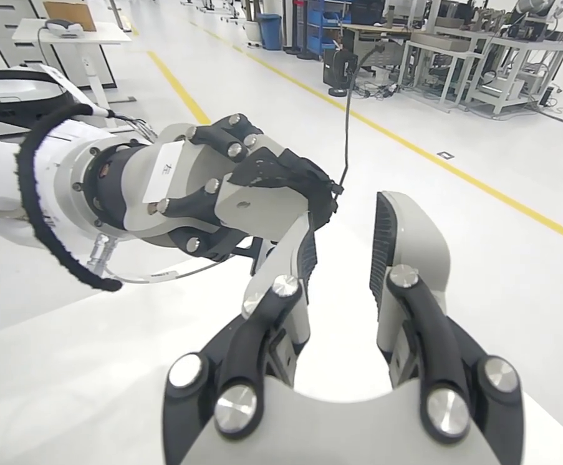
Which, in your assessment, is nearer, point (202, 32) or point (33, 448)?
point (33, 448)

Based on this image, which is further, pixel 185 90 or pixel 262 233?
pixel 185 90

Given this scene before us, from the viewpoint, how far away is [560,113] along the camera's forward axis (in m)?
2.827

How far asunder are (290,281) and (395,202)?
51 millimetres

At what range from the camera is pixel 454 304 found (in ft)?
3.872

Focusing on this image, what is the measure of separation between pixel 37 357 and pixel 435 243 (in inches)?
20.01

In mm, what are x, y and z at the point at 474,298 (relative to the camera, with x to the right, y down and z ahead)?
(926, 323, 1184)

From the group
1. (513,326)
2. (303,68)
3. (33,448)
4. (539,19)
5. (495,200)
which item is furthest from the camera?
(303,68)

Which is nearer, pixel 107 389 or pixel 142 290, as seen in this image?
pixel 107 389

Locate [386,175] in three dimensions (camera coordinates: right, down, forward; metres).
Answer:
(0.821, -0.445, 2.002)

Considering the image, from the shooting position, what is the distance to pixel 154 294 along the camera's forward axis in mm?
489

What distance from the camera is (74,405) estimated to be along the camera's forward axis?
38.8 centimetres

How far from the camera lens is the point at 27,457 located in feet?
1.168

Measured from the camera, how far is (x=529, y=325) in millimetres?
1061

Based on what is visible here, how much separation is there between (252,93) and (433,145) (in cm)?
223.5

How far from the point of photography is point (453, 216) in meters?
1.610

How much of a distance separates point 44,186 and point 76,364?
30.0cm

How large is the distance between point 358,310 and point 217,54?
5350 millimetres

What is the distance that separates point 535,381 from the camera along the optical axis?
36.03 inches

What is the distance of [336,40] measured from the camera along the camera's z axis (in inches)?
166.62

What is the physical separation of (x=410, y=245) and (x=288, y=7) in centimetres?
592.1

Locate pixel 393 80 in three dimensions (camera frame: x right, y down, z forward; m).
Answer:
(1.681, -2.298, 3.765)

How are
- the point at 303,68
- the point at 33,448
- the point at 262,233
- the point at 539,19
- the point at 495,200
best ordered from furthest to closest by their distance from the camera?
the point at 303,68 → the point at 539,19 → the point at 495,200 → the point at 33,448 → the point at 262,233
